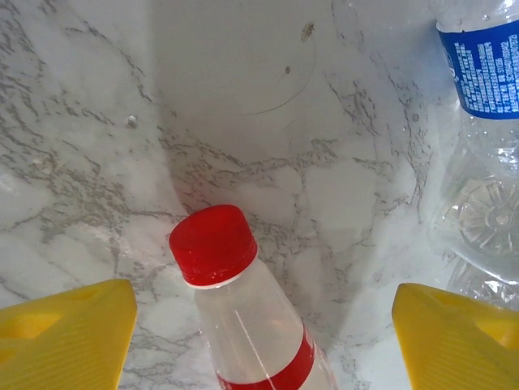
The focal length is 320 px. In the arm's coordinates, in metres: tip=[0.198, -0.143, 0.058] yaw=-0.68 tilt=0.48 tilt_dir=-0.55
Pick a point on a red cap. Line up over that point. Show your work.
Red cap: at (212, 244)
Where the gripper would land: (236, 256)
Gap right in the picture ≈ -0.007 m
Gap up in the picture ≈ 0.004 m
Picture right, in the arm's axes = (cos(yaw), sin(yaw)) = (cos(-0.68), sin(-0.68)) = (0.778, -0.629)
Picture up, in the arm's axes = (-sin(yaw), cos(yaw)) = (0.629, 0.778)
Move = gap right * picture right + gap up * picture up = -0.007 * (0.778, -0.629) + 0.004 * (0.629, 0.778) = (-0.003, 0.008) m
Goal = tip + move = (0.198, -0.143) + (-0.003, 0.008) = (0.195, -0.135) m
Length of the move = sqrt((-0.003)^2 + 0.008^2) = 0.009 m
Lined up before moving (within 0.02 m)? 0.009 < 0.02, so yes
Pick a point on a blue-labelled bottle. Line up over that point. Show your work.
Blue-labelled bottle: at (482, 73)
Where the gripper would land: (236, 256)
Gap right in the picture ≈ 0.108 m
Gap up in the picture ≈ 0.056 m
Picture right, in the arm's axes = (cos(yaw), sin(yaw)) = (cos(-0.68), sin(-0.68)) = (0.778, -0.629)
Picture up, in the arm's axes = (-sin(yaw), cos(yaw)) = (0.629, 0.778)
Move = gap right * picture right + gap up * picture up = 0.108 * (0.778, -0.629) + 0.056 * (0.629, 0.778) = (0.119, -0.024) m
Goal = tip + move = (0.198, -0.143) + (0.119, -0.024) = (0.317, -0.167) m
Length of the move = sqrt(0.119^2 + (-0.024)^2) = 0.121 m
Lined up before moving (within 0.02 m)? 0.121 >= 0.02, so no
